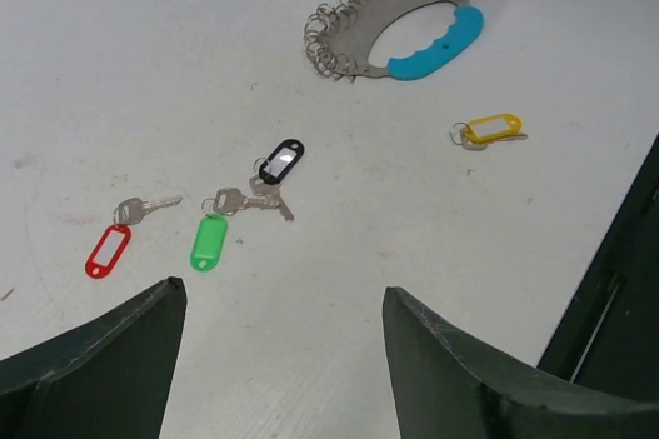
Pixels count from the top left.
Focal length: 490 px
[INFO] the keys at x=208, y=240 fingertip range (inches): 9
